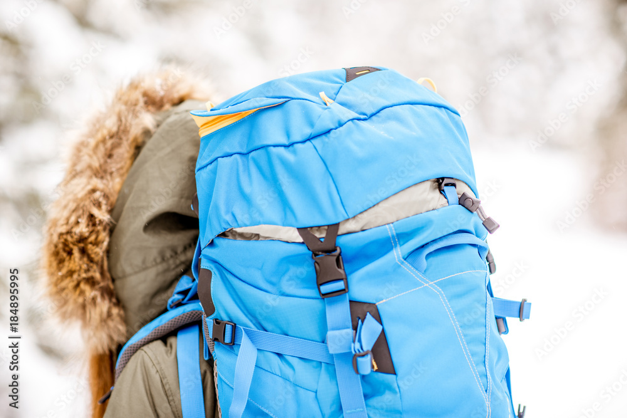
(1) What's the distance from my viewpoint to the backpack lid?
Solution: Maybe 0.430 meters.
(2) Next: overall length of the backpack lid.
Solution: About 0.277 meters.
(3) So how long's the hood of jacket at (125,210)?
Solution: Probably 0.392 meters.
